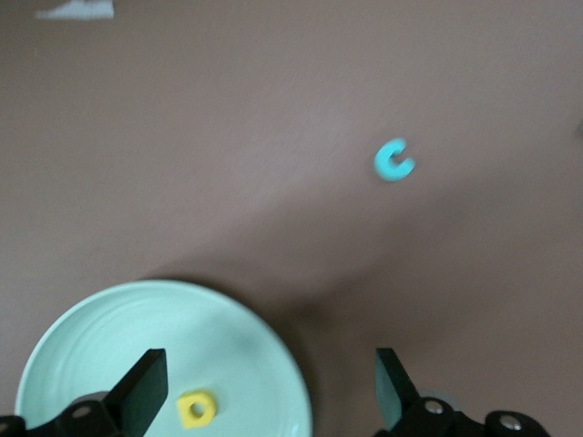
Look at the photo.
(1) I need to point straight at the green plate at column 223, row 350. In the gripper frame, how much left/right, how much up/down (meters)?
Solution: left 0.039 meters / down 0.033 meters
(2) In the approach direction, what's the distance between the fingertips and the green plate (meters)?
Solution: 0.076 meters
